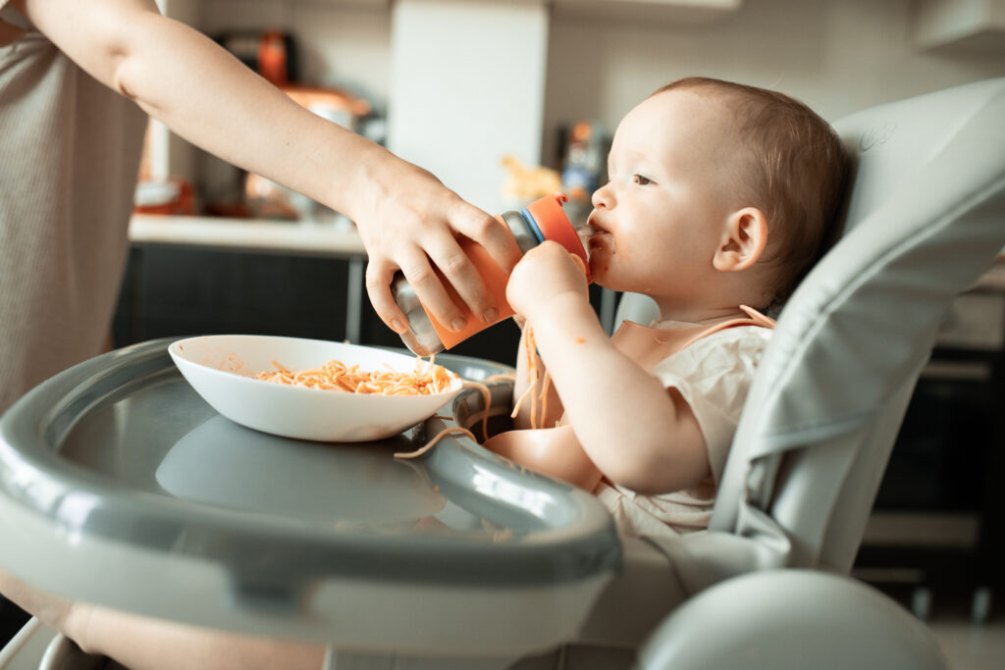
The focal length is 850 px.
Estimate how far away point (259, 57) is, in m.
2.656
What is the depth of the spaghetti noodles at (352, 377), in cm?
76.5
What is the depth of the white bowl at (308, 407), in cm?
66.0
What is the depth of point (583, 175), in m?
2.658
